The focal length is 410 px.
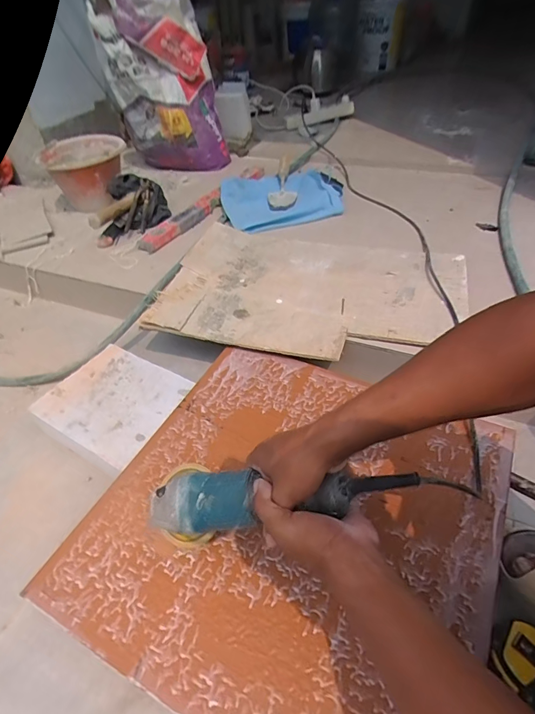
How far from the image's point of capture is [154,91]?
3.999 ft

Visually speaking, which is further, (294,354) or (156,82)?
(156,82)

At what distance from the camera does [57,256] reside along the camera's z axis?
3.347 feet

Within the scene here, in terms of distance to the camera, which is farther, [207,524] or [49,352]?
[49,352]

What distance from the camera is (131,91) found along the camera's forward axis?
122.2 centimetres

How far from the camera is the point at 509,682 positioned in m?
0.443

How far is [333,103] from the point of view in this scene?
157.0 centimetres

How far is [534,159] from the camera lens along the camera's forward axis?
1.318 metres

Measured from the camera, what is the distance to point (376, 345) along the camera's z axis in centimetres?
73.3

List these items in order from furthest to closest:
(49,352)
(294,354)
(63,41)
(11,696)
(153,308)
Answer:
(63,41) > (49,352) > (153,308) > (294,354) > (11,696)

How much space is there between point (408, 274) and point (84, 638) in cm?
80.7

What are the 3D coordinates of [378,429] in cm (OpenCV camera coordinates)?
(9.6, 6.3, 35.2)

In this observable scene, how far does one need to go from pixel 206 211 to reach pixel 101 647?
101.0cm

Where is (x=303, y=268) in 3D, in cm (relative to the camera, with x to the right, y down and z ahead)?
(7.9, -19.5, 89.6)

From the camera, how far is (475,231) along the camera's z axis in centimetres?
102.0

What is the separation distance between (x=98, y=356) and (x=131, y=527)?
368 millimetres

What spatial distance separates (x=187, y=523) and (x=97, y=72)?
158.4 cm

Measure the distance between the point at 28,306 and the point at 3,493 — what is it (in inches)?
21.82

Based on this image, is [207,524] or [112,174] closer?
[207,524]

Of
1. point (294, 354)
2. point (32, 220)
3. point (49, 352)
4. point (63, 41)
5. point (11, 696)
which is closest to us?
point (11, 696)

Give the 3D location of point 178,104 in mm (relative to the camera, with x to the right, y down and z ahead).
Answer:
(-275, -780, 1257)

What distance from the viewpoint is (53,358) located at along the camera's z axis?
0.909 meters

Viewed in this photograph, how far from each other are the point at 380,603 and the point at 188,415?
0.426 metres
